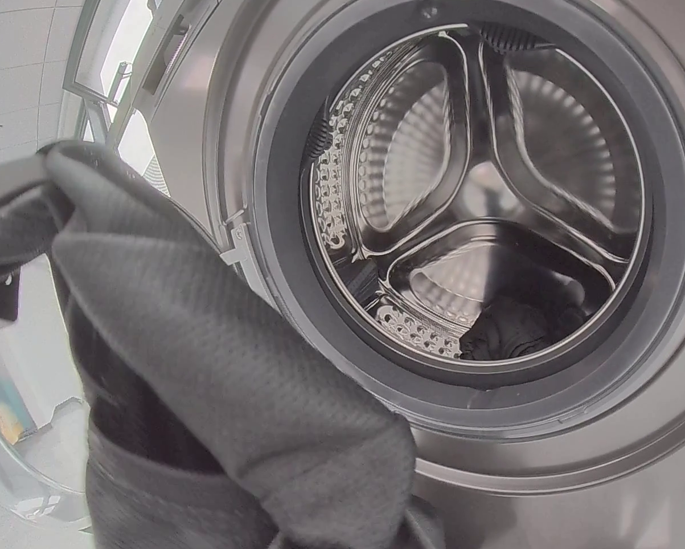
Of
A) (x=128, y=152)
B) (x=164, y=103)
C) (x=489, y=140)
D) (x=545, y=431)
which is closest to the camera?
(x=545, y=431)

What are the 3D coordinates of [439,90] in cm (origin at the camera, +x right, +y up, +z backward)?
(14.7, 28.3, -40.6)

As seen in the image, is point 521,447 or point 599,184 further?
point 599,184

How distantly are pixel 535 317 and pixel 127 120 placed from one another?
2701 mm

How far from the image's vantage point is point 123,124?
6.115 ft

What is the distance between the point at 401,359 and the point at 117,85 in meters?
2.663

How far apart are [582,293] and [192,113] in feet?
1.804

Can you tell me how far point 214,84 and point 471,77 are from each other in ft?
1.126

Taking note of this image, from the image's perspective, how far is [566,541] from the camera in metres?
0.167

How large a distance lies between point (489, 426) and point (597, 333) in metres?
0.109

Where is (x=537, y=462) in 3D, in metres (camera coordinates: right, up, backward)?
(0.153, -0.142, -0.176)

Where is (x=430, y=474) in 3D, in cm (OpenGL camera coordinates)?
(8.6, -19.0, -24.0)

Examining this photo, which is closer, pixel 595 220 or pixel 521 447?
pixel 521 447

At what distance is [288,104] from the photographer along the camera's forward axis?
0.695 feet

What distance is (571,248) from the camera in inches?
13.87

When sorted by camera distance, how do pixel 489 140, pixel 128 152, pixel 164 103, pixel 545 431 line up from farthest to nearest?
pixel 128 152, pixel 489 140, pixel 164 103, pixel 545 431

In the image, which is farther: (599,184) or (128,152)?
(128,152)

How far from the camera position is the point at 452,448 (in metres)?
0.223

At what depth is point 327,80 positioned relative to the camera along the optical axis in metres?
0.213

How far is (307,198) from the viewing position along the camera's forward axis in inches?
12.29

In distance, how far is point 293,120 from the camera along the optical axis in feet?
0.761

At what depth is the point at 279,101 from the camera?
8.29 inches

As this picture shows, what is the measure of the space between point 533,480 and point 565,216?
332 millimetres
